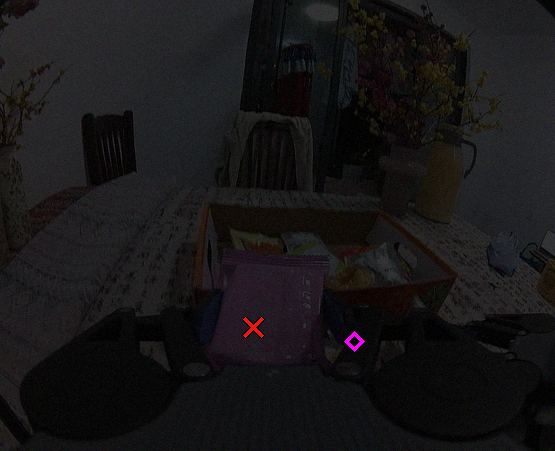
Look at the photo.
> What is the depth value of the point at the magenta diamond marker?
7.4 centimeters.
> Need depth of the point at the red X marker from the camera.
11.7 centimeters from the camera.
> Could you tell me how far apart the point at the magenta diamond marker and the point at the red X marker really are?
My estimate is 5.6 centimeters.
